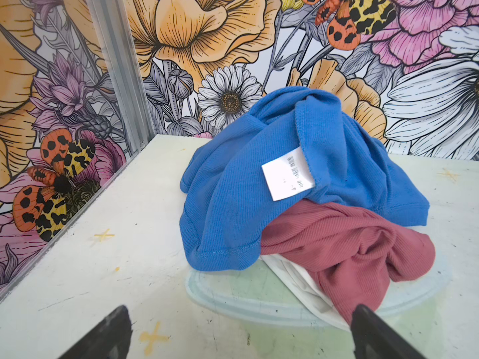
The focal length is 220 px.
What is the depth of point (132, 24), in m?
0.379
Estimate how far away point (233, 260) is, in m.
0.191
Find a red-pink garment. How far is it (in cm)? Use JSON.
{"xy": [353, 250], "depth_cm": 18.4}
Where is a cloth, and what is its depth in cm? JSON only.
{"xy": [297, 117], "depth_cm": 16.2}
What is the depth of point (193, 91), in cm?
43.1
